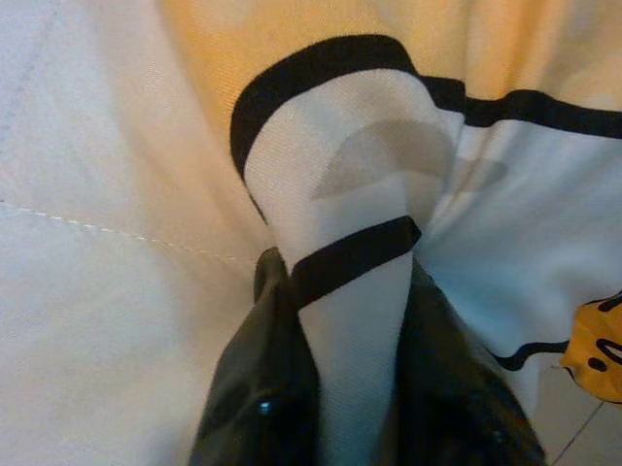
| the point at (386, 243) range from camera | 6 cm |
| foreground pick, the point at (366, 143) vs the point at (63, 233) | The point at (366, 143) |
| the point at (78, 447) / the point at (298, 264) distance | 8 cm |
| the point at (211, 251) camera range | 10 cm |
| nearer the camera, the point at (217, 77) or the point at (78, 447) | The point at (217, 77) |
